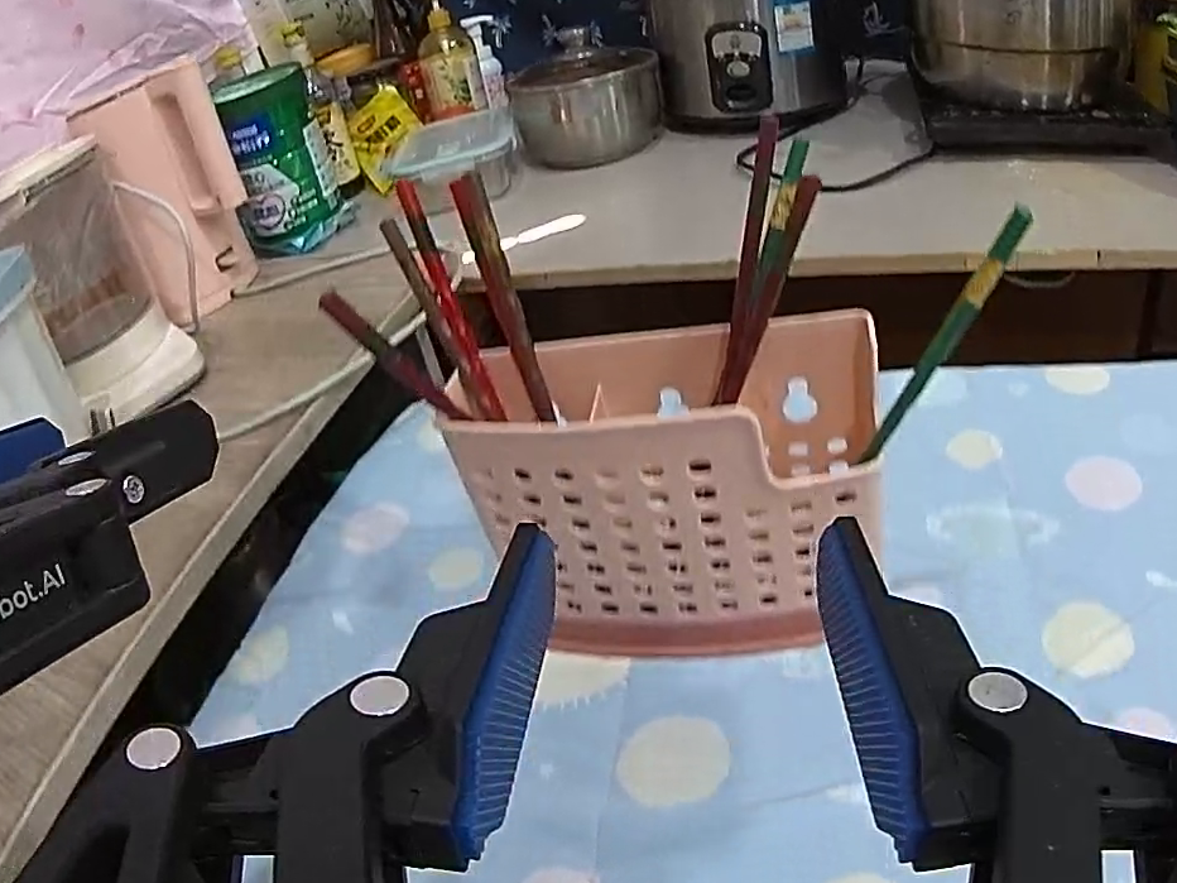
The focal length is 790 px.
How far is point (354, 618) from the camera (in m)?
0.411
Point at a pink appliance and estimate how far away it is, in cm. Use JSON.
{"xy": [150, 121], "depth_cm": 56.7}
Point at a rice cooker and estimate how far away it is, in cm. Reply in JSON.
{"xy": [746, 25], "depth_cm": 81.8}
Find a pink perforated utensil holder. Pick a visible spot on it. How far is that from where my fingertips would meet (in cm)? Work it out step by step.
Where the fingertips would meet: at (692, 568), depth ≈ 12.9 cm
Pink perforated utensil holder: at (683, 509), depth ≈ 31.5 cm
Ahead = object depth - fingertip depth = 31.5 - 12.9 = 18.6 cm
Right of the fingertips ≈ -0.2 cm
Down from the fingertips ≈ 2.7 cm
Distance = √(ahead² + right² + down²) = √(18.6² + (-0.2)² + 2.7²) = 18.8 cm
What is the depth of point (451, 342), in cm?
34.4
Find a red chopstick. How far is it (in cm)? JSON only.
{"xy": [368, 339], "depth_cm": 27.5}
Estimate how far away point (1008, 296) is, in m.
0.714
